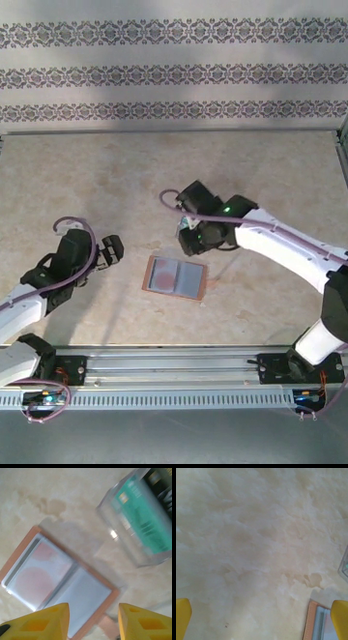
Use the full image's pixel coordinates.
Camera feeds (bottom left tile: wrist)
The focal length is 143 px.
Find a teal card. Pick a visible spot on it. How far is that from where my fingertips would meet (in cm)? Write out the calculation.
Where the fingertips would meet: at (94, 610), depth ~ 9.3 cm
Teal card: at (143, 522), depth ~ 17.1 cm
Forward = object depth - fingertip depth = 17.1 - 9.3 = 7.8 cm
Right of the fingertips ~ 6.0 cm
Down from the fingertips ~ -7.6 cm
Distance = sqrt(forward**2 + right**2 + down**2) = sqrt(7.8**2 + 6.0**2 + (-7.6)**2) = 12.4 cm
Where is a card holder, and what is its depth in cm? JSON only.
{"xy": [59, 583], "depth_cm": 20.3}
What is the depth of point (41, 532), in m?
0.21
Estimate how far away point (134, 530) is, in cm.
19.5
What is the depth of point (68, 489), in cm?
20.5
